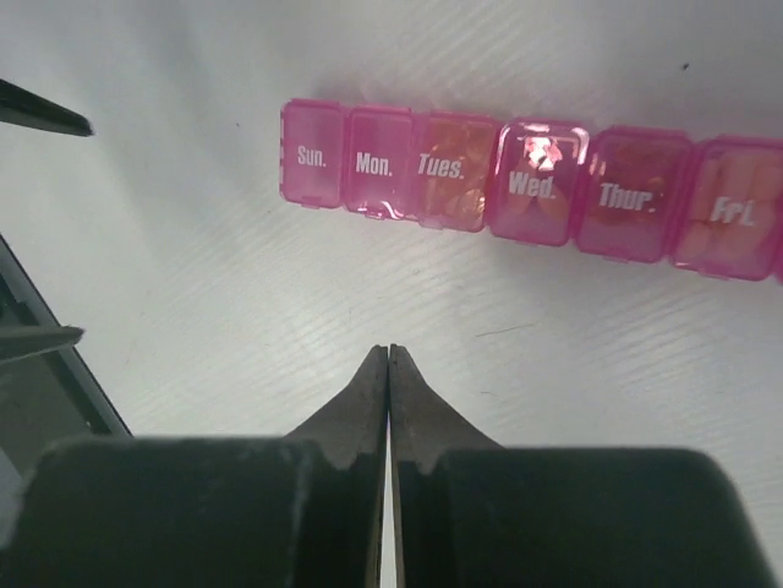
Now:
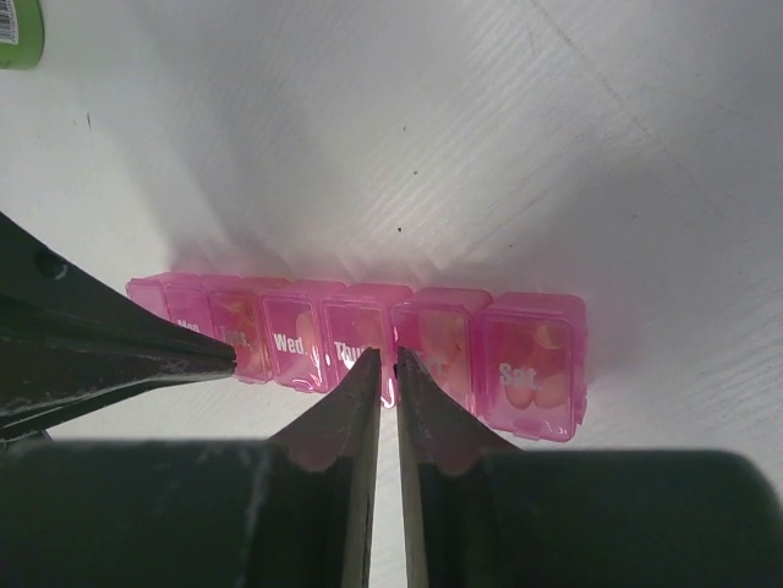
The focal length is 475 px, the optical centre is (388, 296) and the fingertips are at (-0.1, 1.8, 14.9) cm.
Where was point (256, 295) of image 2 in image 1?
[494, 124]
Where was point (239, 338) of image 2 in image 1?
[448, 168]
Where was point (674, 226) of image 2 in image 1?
out of view
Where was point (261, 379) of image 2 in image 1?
[474, 225]
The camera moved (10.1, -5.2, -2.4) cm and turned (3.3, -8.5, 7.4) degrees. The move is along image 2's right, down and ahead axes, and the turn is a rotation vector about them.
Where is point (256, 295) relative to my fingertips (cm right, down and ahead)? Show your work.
Match in image 1: (494, 124)
Lens distortion: small
Corrected for the turn = (494, 124) rotated by (-3.3, 8.5, -7.4) degrees = (546, 131)
Disparity in x = 546 - 256 = 290 px
Pixels from centre = 546 - 388 = 158 px
Depth = (focal length · move right - pixels from centre · move ahead) / disparity = (475 · 10.1 - 158 · (-2.4)) / 290 = (4797.5 - (-379.2)) / 290 = 5176.7 / 290 = 17.9 cm
Right of the camera = (x - centre x) · depth / focal length = (256 - 388) · 17.9 / 475 = -5.0 cm
Down from the camera = (y - centre y) · depth / focal length = (295 - 296) · 17.9 / 475 = 0.0 cm
From the fingertips = (right, down, depth) - fingertips = (-5.0, 0.0, 17.9) - (-0.1, 1.8, 14.9) = (-4.9, -1.8, 3.0) cm
Between the fingers? no
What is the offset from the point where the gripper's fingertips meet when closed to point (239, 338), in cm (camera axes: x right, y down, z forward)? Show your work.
Match in image 1: (448, 168)
Lens distortion: small
Corrected for the turn = (448, 168) rotated by (-3.3, 8.5, -7.4) degrees = (504, 183)
Disparity in x = 504 - 239 = 265 px
Pixels from centre = 504 - 388 = 116 px
Depth = (focal length · move right - pixels from centre · move ahead) / disparity = (475 · 10.1 - 116 · (-2.4)) / 265 = (4797.5 - (-278.4)) / 265 = 5075.9 / 265 = 19.2 cm
Right of the camera = (x - centre x) · depth / focal length = (239 - 388) · 19.2 / 475 = -6.0 cm
Down from the camera = (y - centre y) · depth / focal length = (338 - 296) · 19.2 / 475 = 1.7 cm
From the fingertips = (right, down, depth) - fingertips = (-6.0, 1.7, 19.2) - (-0.1, 1.8, 14.9) = (-5.9, -0.1, 4.3) cm
Between the fingers? no
